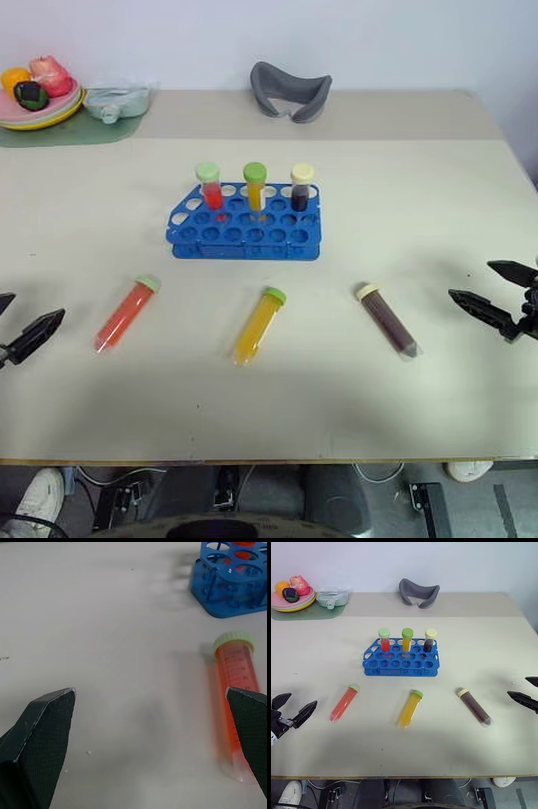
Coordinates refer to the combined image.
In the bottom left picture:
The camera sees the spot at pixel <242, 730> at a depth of 8.9 centimetres.
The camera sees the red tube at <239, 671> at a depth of 17.2 centimetres.
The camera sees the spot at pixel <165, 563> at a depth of 32.7 centimetres.
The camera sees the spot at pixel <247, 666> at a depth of 17.4 centimetres.
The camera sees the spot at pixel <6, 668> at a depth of 19.7 centimetres.
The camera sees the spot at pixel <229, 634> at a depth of 18.9 centimetres.
